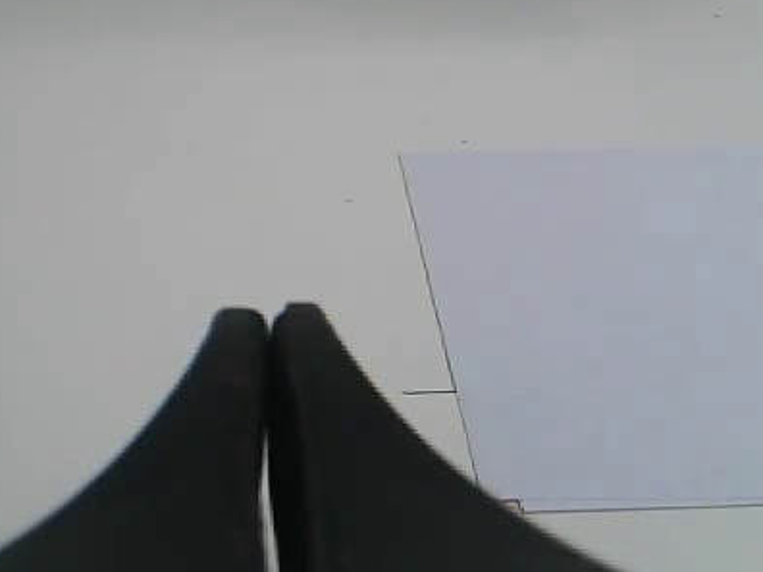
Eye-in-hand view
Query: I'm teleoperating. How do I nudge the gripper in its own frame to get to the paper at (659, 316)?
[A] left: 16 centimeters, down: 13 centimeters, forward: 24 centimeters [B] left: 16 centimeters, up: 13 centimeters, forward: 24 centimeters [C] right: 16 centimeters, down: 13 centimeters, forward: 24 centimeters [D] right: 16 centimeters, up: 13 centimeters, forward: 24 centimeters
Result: [C] right: 16 centimeters, down: 13 centimeters, forward: 24 centimeters
